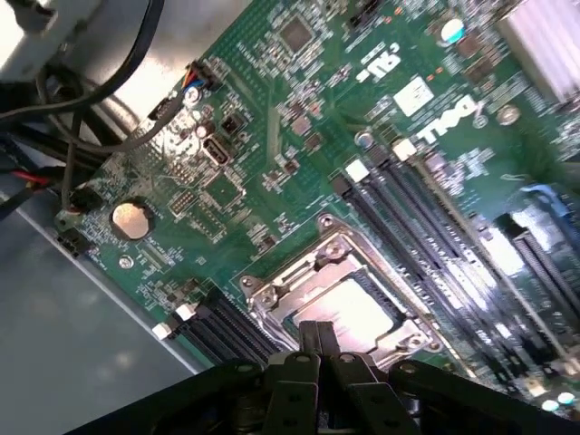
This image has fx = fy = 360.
### What's the depth to pixel 412,13?
The depth is 145 mm.

### Measure how far the cpu located at 348,314 and pixel 412,13 are from each other.
It comes to 143 mm.

### At what distance from the camera does the cpu located at 348,314 appear?
189 mm or so.

### From the camera, how far is pixel 326,131?
Close to 165 mm.

### For pixel 542,390 and pixel 272,30, which is farther from the camera?
Looks like pixel 542,390.

